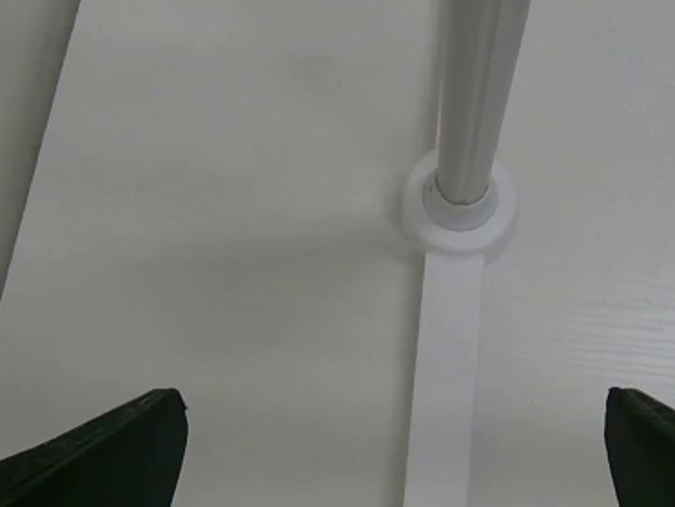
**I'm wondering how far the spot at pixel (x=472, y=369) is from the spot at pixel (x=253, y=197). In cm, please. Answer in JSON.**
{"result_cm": 15.0}

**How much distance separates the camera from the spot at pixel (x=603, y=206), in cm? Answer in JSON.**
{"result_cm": 35.7}

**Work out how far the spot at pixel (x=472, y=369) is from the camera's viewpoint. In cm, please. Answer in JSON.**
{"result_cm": 32.5}

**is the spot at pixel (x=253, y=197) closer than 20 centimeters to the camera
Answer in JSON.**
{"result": false}

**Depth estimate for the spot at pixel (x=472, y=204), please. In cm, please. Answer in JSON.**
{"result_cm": 32.5}

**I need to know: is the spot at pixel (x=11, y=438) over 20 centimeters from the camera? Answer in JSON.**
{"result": true}

